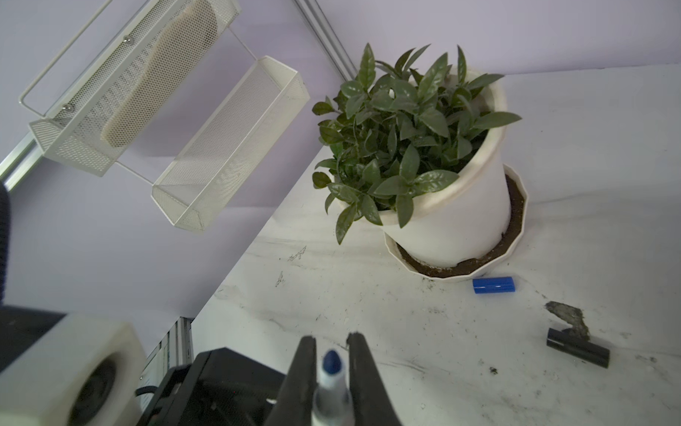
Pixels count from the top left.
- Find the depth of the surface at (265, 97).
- 0.52m
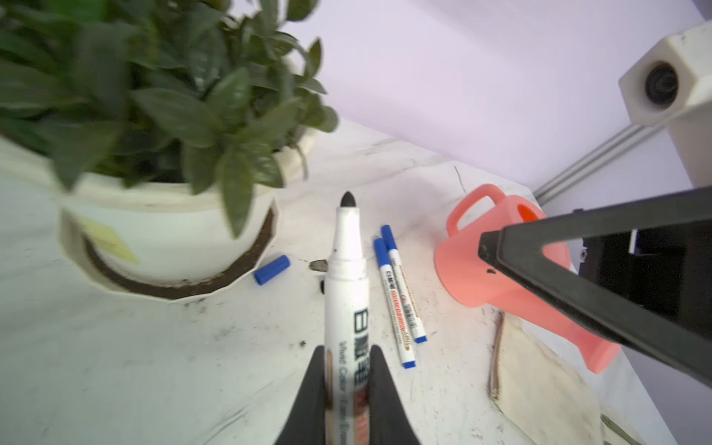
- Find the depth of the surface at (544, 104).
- 0.46m
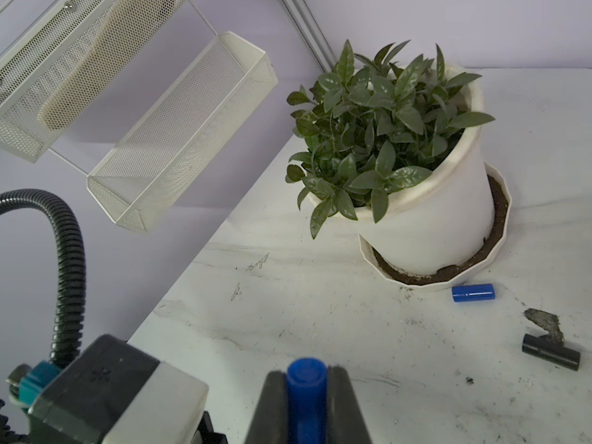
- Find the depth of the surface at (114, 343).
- 0.12m
